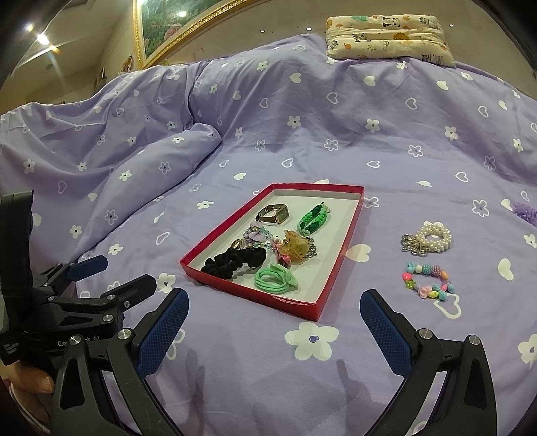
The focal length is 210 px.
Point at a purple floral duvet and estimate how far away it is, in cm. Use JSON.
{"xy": [133, 171], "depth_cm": 54.3}
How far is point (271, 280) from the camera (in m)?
0.25
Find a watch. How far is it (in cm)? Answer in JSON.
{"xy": [280, 215], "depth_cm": 37.1}
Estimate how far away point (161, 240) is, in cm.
38.5
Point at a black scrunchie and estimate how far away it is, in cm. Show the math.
Position in the image: (232, 259)
Opposite edges: (206, 273), (264, 248)
Span in the image = sqrt((264 - 206)**2 + (273 - 248)**2) = 63 px
Physical span ~ 8.8 cm
Depth = focal length * physical span / span in the image = 210 * 8.8 / 63 = 29.3 cm
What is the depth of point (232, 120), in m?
0.71
